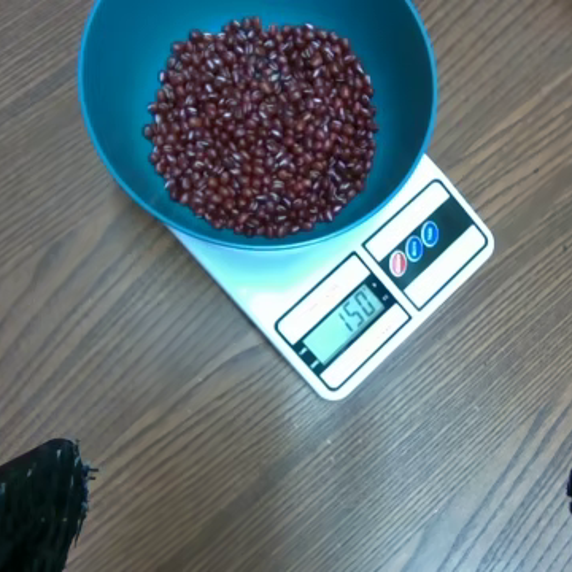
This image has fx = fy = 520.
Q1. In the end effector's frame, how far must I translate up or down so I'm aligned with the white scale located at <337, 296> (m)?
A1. down by 0.070 metres

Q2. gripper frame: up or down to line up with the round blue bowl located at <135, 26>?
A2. up

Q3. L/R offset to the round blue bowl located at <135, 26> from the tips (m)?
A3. left by 0.103 metres

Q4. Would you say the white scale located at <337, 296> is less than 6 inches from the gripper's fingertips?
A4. no

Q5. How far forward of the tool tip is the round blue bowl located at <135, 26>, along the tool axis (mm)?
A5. ~222 millimetres

